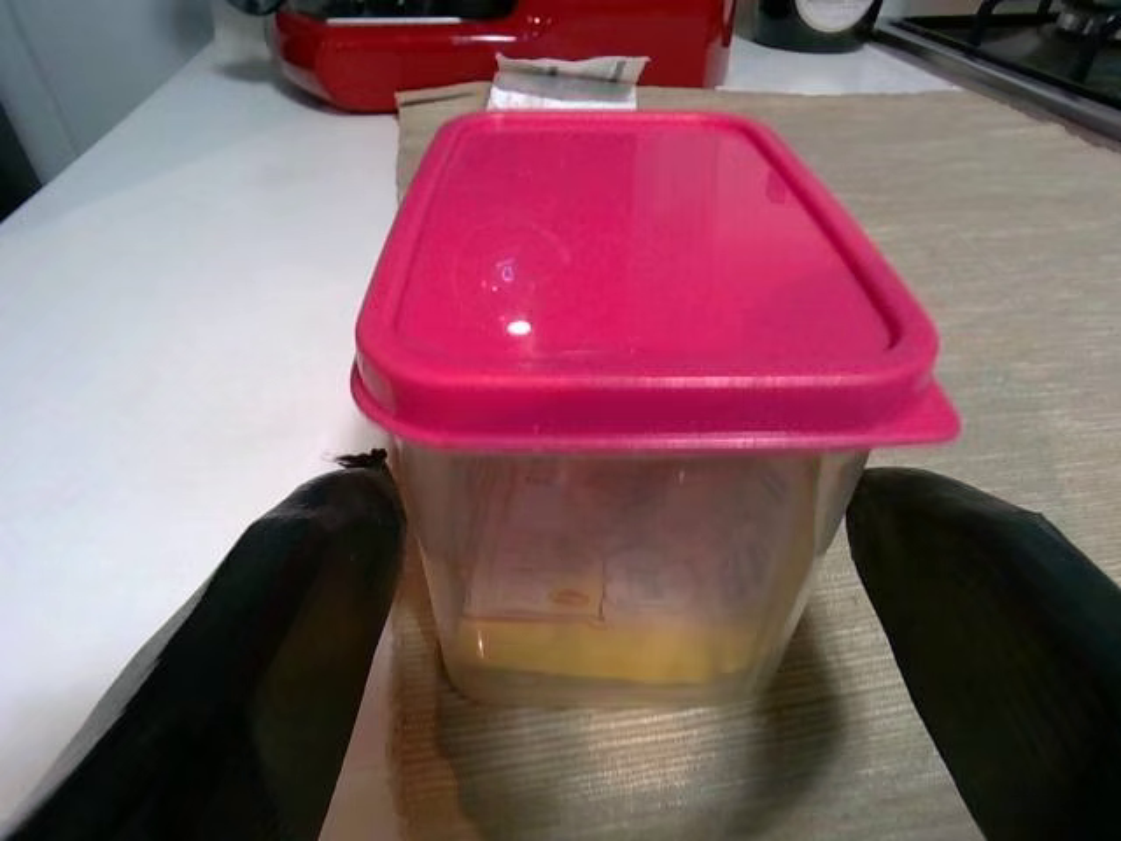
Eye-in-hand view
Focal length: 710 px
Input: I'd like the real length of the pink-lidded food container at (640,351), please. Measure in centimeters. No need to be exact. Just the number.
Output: 11
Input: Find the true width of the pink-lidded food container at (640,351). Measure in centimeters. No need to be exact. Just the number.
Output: 6
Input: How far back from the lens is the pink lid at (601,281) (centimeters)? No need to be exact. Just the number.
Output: 9
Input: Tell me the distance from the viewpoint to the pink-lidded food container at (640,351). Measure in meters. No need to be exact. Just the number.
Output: 0.08
